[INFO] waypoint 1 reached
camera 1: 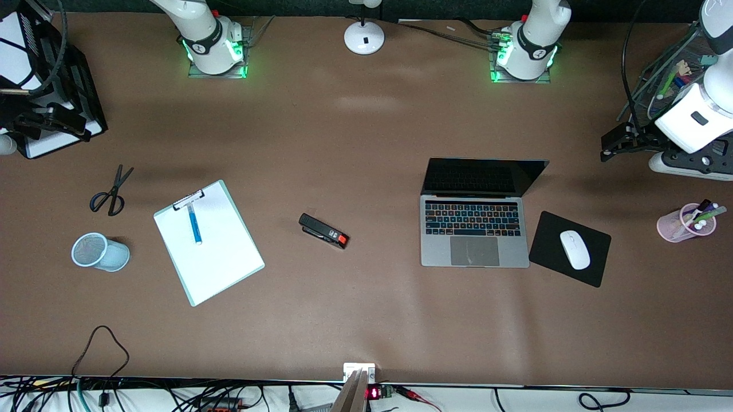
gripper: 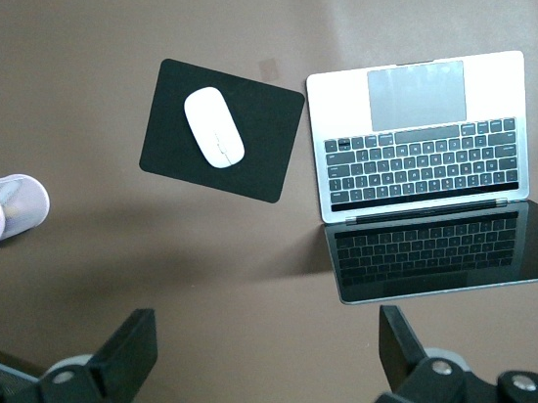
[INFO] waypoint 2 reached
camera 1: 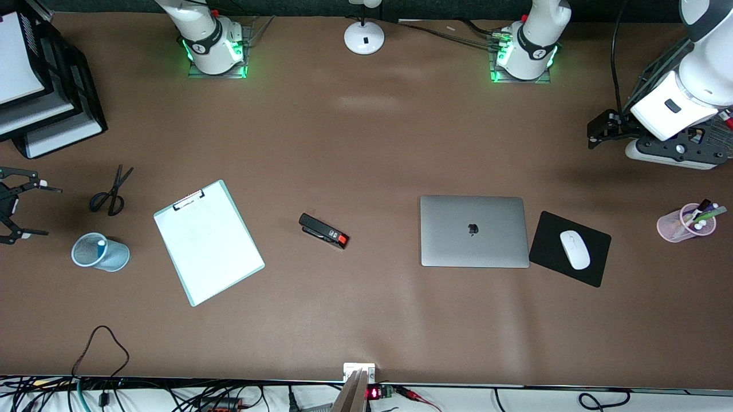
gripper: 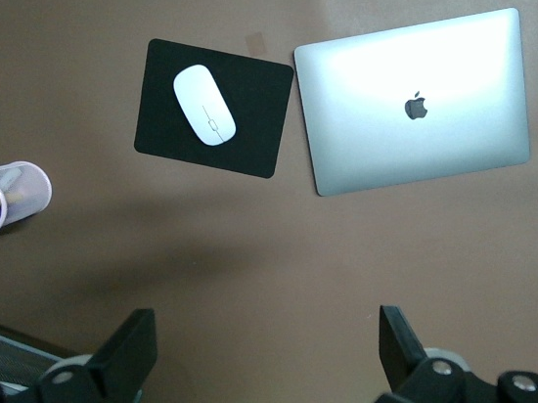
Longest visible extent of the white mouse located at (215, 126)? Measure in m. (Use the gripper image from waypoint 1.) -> ~0.112 m
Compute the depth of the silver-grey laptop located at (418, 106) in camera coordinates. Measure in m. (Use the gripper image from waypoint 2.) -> ~0.520 m
